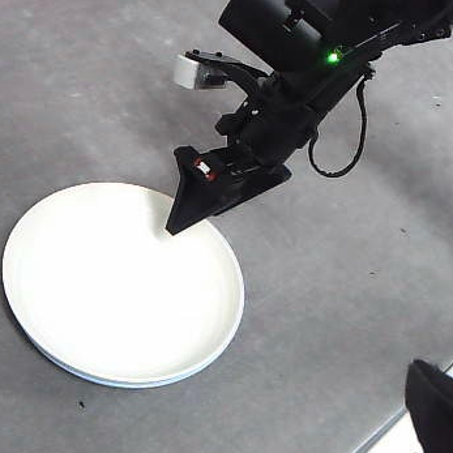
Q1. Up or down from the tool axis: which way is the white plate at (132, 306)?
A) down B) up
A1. A)

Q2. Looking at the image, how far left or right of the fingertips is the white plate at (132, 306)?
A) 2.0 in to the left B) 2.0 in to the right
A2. A)

